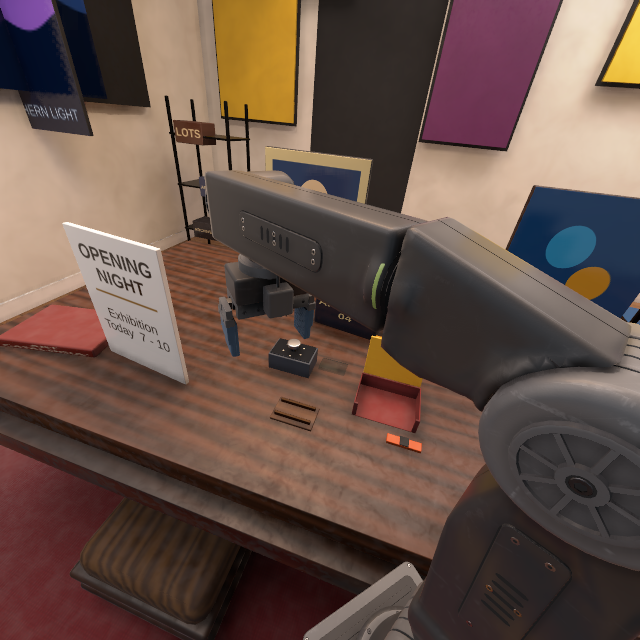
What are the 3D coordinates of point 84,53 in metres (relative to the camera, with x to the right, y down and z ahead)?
(-1.814, -2.053, 2.319)

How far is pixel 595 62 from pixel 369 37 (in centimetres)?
208.6

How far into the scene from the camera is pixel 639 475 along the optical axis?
0.307 ft

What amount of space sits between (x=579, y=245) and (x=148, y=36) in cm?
400.1

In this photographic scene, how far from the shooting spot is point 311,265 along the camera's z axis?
201 mm

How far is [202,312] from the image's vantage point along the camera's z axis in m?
1.23

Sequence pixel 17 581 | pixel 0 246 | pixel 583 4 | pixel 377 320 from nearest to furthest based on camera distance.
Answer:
1. pixel 377 320
2. pixel 17 581
3. pixel 0 246
4. pixel 583 4

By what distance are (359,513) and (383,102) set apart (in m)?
3.91

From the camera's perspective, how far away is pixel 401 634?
28.2cm

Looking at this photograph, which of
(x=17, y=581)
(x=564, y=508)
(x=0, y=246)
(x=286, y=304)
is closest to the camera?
(x=564, y=508)

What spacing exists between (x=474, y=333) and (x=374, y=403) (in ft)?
2.65

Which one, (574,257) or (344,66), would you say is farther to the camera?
(344,66)

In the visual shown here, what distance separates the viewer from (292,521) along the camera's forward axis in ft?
2.22

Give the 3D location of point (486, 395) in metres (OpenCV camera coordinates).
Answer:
(0.074, 0.033, 0.133)

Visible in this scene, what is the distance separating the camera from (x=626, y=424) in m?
0.09

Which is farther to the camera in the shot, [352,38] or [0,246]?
[352,38]

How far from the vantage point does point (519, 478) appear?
0.401ft

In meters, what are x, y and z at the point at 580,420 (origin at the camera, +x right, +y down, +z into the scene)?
(0.088, 0.034, 0.102)

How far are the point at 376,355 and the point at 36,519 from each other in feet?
5.04

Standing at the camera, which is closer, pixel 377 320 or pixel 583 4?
pixel 377 320

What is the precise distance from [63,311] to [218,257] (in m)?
0.78

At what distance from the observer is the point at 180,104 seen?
3.45 m

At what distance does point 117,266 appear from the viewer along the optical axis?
2.482 feet
